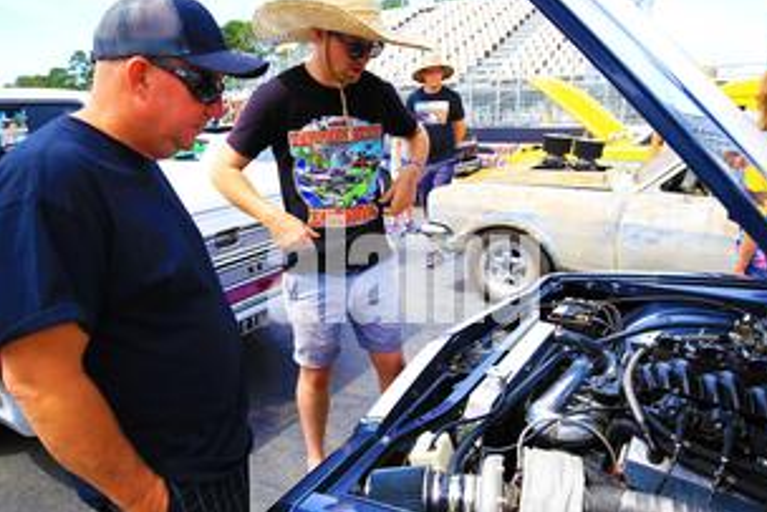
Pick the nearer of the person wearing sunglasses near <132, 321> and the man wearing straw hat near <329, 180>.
The person wearing sunglasses.
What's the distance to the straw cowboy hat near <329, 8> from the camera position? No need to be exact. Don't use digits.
One hundred eighty-eight centimetres.
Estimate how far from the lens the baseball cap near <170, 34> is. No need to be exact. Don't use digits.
One hundred nineteen centimetres.
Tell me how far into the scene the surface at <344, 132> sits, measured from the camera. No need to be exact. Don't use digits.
Two hundred thirteen centimetres.
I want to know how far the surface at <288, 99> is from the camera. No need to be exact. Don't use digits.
Two hundred seven centimetres.
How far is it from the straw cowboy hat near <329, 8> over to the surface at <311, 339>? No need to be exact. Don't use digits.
One hundred centimetres.
